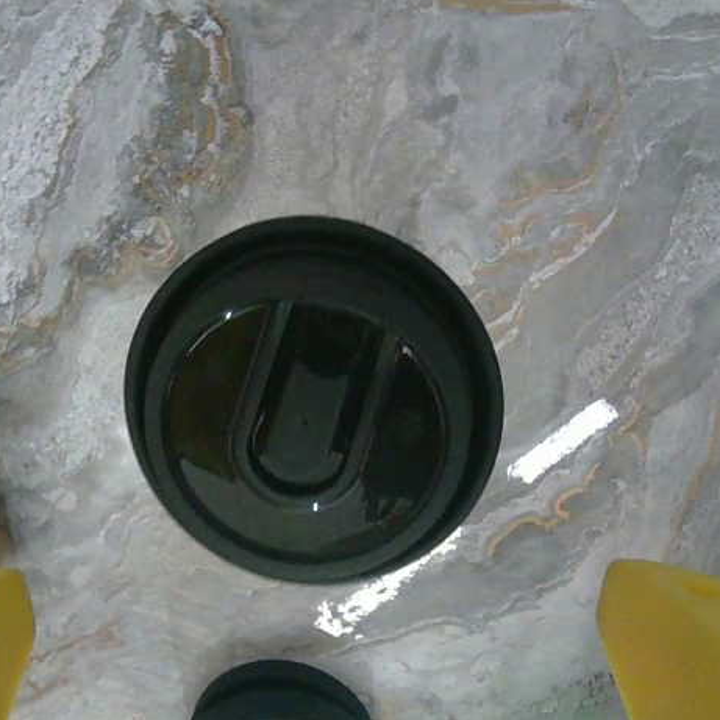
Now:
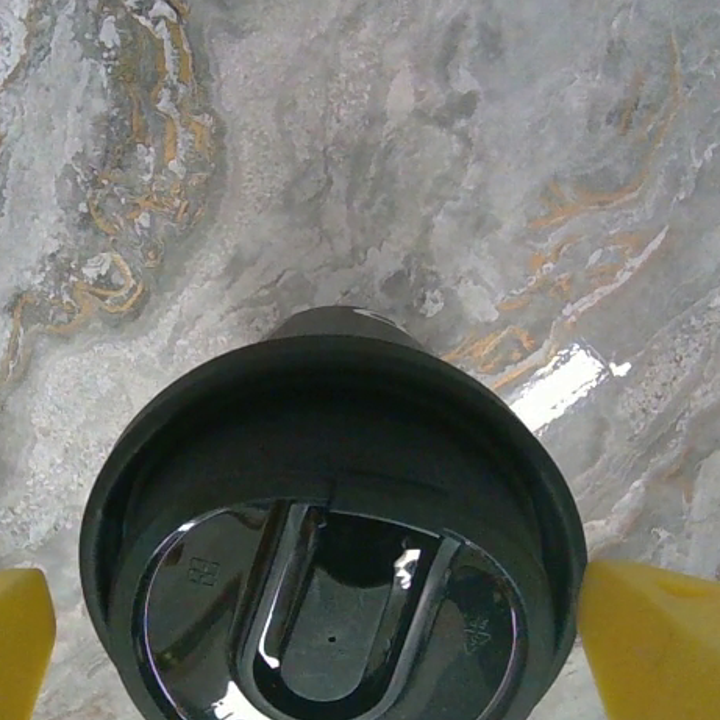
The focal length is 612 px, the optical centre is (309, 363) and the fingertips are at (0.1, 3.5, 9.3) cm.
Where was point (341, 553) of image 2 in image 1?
[314, 347]
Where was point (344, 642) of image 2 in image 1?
[314, 425]
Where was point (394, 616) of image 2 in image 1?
[351, 403]
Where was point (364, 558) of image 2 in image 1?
[331, 353]
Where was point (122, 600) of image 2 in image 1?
[156, 383]
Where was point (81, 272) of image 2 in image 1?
[130, 233]
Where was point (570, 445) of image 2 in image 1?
[537, 398]
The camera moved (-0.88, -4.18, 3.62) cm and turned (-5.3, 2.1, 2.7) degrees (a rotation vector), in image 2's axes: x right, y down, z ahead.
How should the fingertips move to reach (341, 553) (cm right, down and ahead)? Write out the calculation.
Match in image 1: (314, 347)
Lens distortion: small
Without the rotation = (314, 347) rotated by (5.3, -2.1, -2.7) degrees = (289, 290)
Disparity in y = 290 - 553 = -263 px
Pixels from centre = 290 - 363 = -73 px
Depth = (focal length · move down - pixels from centre · move ahead) / disparity = (612 · (-4.18) - (-73) · 3.62) / (-263) = (-2558.16 - (-264.26)) / (-263) = -2293.9 / (-263) = 8.7 cm
Right of the camera = (x - centre x) · depth / focal length = (341 - 309) · 8.7 / 612 = 0.5 cm
Down from the camera = (y - centre y) · depth / focal length = (553 - 363) · 8.7 / 612 = 2.7 cm
From the fingertips = (right, down, depth) - fingertips = (0.5, 2.7, 8.7) - (0.1, 3.5, 9.3) = (0.4, -0.8, -0.6) cm
Between the fingers? yes
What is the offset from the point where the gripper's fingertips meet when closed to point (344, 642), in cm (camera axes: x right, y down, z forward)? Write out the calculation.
Match in image 1: (314, 425)
Lens distortion: small
Without the rotation = (314, 425) rotated by (5.3, -2.1, -2.7) degrees = (293, 368)
Disparity in y = 368 - 642 = -274 px
Pixels from centre = 368 - 363 = 5 px
Depth = (focal length · move down - pixels from centre · move ahead) / disparity = (612 · (-4.18) - 5 · 3.62) / (-274) = (-2558.16 - 18.1) / (-274) = -2576.26 / (-274) = 9.4 cm
Right of the camera = (x - centre x) · depth / focal length = (344 - 309) · 9.4 / 612 = 0.5 cm
Down from the camera = (y - centre y) · depth / focal length = (642 - 363) · 9.4 / 612 = 4.3 cm
From the fingertips = (right, down, depth) - fingertips = (0.5, 4.3, 9.4) - (0.1, 3.5, 9.3) = (0.4, 0.8, 0.1) cm
Between the fingers? yes
